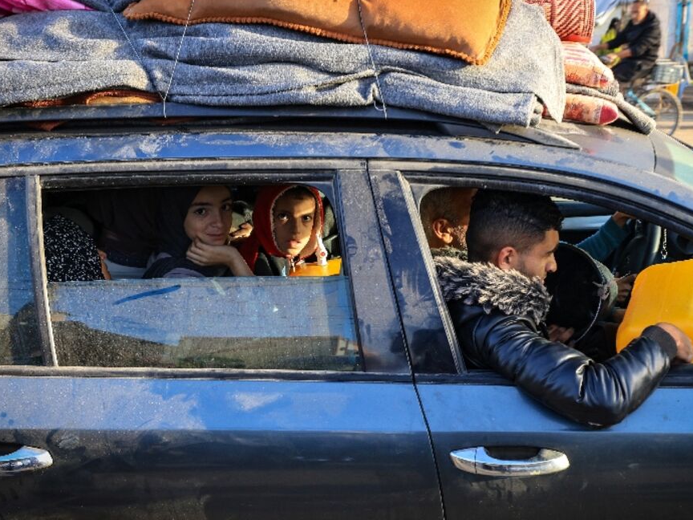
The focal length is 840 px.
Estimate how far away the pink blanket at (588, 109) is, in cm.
234.8
